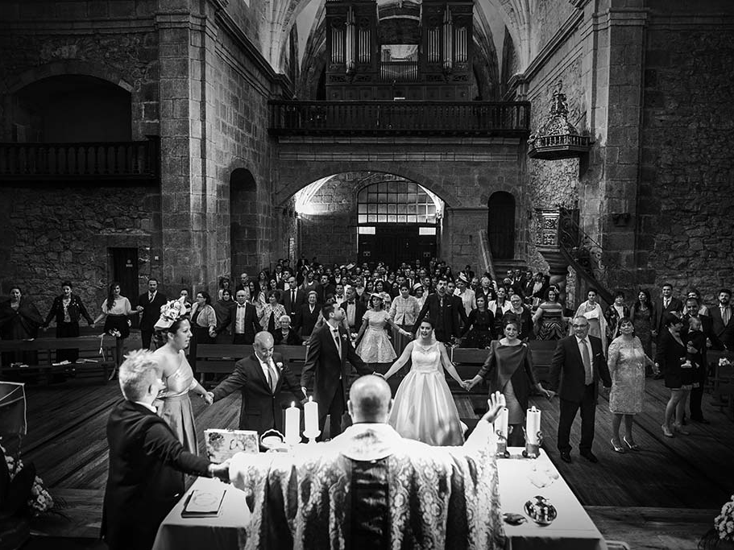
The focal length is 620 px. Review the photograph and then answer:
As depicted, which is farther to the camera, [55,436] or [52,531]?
[55,436]

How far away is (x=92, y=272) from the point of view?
512 inches

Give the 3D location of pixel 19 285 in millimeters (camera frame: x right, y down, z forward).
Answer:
(-7148, 215, 12919)

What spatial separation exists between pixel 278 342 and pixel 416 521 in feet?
23.1

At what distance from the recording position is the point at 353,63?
20535 millimetres

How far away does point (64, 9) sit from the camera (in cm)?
1245

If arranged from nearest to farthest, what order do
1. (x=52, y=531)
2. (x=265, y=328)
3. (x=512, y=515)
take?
(x=512, y=515) → (x=52, y=531) → (x=265, y=328)

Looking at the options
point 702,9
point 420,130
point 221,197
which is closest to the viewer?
point 702,9

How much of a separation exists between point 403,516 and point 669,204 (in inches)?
445

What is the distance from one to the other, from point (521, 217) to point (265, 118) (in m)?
8.27

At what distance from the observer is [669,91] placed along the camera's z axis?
12.0 meters

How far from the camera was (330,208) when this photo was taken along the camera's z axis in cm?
2520

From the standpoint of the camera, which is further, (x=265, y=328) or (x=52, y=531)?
(x=265, y=328)

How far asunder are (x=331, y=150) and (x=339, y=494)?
17.0m

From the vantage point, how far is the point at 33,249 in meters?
12.9

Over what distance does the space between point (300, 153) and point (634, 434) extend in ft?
46.6

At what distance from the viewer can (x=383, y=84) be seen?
20.4 meters

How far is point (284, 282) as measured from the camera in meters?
13.5

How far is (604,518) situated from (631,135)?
351 inches

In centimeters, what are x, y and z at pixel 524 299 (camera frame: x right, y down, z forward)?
(302, 46, 1193)

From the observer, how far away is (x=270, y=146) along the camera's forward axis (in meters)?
18.7

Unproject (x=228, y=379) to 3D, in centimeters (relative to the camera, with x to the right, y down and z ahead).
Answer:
(-113, 86, 512)
